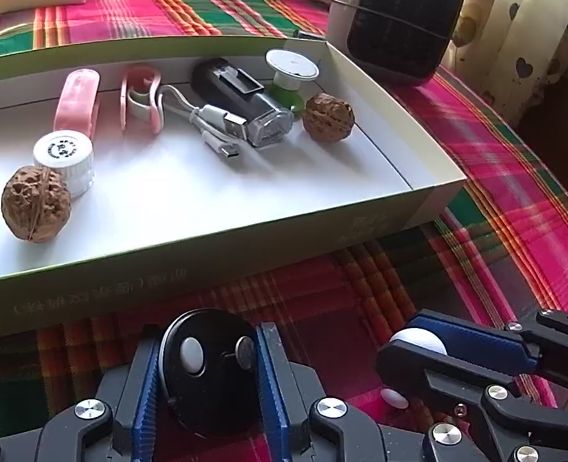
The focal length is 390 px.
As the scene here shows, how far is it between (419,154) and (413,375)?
138mm

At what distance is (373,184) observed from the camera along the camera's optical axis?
22.0 cm

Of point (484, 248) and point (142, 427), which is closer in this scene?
point (142, 427)

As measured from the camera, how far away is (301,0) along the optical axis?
0.46 m

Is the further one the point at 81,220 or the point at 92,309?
the point at 81,220

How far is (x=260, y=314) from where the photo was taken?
0.479 ft

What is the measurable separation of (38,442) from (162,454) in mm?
52

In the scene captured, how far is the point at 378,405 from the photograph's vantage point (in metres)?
0.14

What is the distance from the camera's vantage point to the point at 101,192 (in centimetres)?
15.6

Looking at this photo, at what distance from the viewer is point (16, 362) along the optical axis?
0.10 m

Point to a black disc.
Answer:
[207, 371]

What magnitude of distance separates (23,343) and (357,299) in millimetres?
135

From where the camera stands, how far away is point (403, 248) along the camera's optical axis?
19.7cm

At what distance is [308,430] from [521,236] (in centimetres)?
25.1

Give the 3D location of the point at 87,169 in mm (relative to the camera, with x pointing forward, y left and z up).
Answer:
(146, 82, 27)

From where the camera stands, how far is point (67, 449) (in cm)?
5.7

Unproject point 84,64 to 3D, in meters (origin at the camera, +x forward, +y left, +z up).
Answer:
(0.180, 0.107, 0.095)

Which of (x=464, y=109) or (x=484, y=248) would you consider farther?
(x=464, y=109)
